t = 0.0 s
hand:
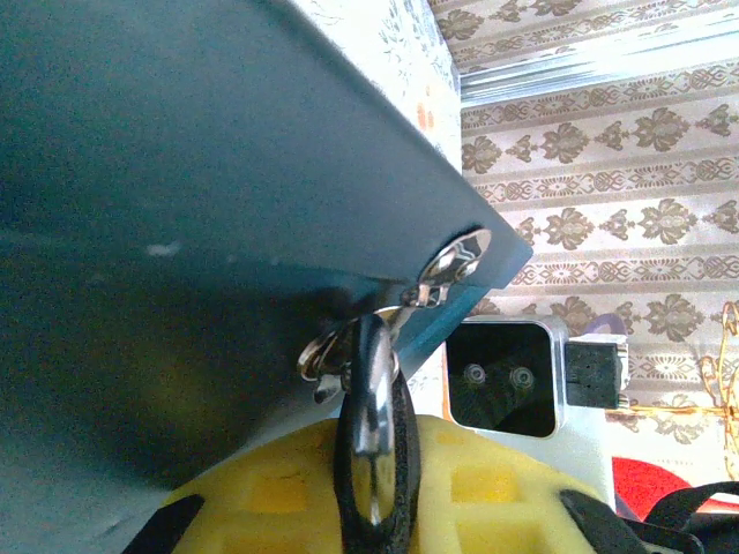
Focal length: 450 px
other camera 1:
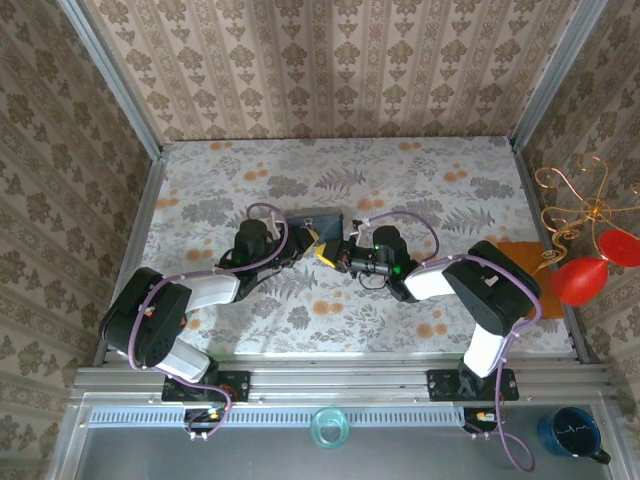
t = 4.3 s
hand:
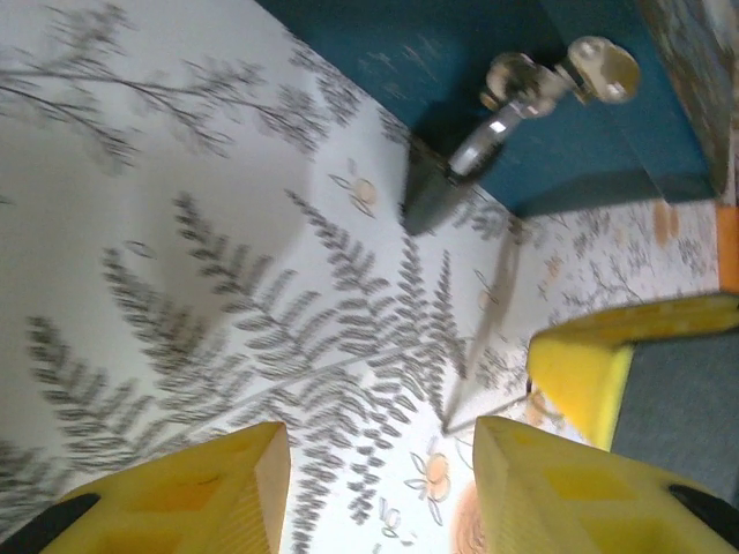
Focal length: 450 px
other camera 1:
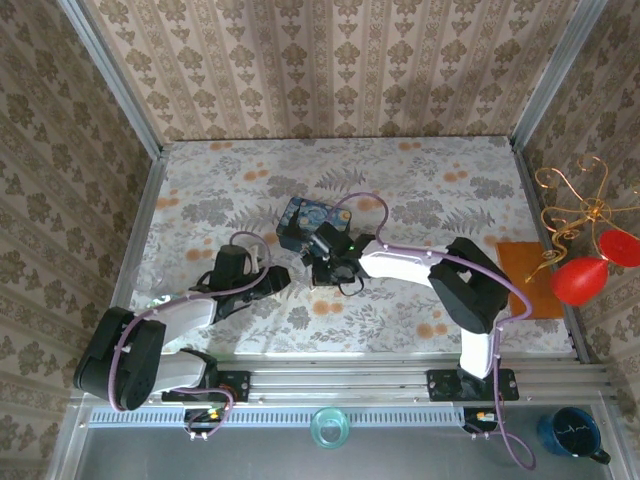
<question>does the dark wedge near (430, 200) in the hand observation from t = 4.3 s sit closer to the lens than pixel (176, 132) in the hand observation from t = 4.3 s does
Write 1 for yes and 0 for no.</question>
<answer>0</answer>
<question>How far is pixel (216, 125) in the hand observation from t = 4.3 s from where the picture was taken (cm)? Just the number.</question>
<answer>10.8</answer>
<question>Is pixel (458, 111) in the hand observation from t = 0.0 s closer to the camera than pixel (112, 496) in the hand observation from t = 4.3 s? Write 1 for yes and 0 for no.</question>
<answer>0</answer>
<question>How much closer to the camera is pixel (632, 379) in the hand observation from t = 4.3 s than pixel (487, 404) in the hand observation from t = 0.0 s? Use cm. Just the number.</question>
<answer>4.6</answer>
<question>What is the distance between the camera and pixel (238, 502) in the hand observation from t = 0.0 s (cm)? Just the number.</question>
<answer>6.3</answer>
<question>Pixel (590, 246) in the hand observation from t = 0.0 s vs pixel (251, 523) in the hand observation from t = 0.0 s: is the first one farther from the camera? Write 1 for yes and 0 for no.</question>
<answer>1</answer>
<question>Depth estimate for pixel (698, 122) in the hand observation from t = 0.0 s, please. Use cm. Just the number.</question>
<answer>65.5</answer>
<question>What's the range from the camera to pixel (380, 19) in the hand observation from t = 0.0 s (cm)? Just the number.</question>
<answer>42.6</answer>
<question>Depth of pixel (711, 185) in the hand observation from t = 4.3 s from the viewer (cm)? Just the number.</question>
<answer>14.3</answer>
